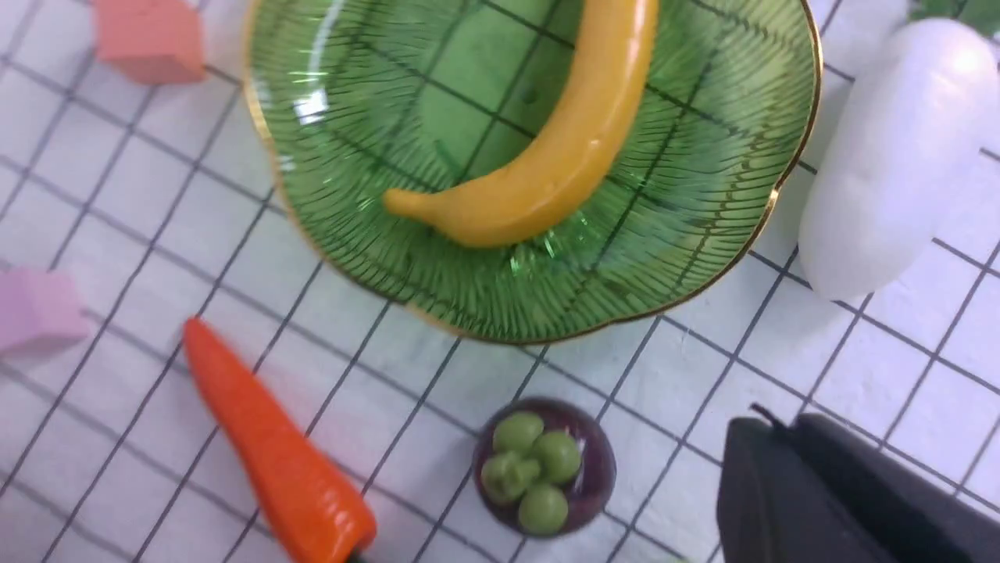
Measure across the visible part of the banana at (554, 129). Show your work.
Actual span ≈ 13.1 cm
Opposite edges: (445, 235), (655, 32)
Span in pixels = √((655 − 445)² + (235 − 32)²) = 292 px
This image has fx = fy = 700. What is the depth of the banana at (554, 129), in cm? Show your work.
Distance from the camera = focal length × actual span / span in pixels = 700 × 13.1 / 292 = 31.4 cm
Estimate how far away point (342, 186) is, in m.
0.353
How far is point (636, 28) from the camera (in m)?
0.309
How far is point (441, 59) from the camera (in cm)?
37.1
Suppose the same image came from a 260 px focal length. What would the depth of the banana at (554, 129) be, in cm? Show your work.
Distance from the camera = focal length × actual span / span in pixels = 260 × 13.1 / 292 = 11.7 cm
